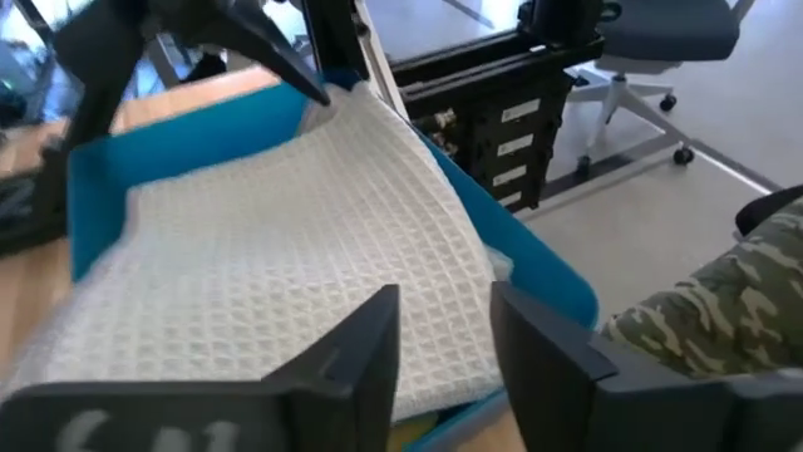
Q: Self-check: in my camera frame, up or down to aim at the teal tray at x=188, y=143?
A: up
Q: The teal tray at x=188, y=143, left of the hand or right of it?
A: left
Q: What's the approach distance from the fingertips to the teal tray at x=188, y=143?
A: 18.2 cm
